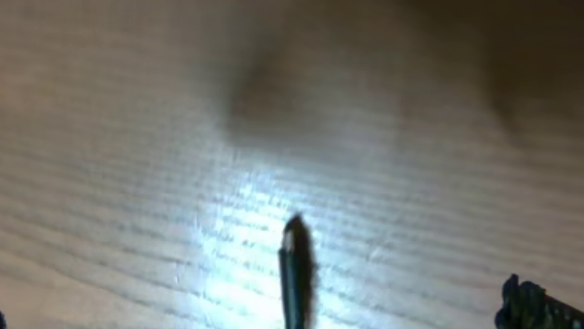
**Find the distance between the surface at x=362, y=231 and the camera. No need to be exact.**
16 centimetres.

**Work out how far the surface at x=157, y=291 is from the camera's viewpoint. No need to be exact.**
17 centimetres.

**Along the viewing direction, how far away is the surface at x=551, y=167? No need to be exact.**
14 centimetres.

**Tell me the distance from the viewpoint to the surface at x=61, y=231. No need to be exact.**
18 centimetres.

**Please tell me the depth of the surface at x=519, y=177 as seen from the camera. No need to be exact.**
15 centimetres.

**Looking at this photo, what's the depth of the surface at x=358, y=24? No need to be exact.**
14 centimetres.

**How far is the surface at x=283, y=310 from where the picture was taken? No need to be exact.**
16 centimetres.

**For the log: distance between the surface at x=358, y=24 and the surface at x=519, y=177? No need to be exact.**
6 centimetres.

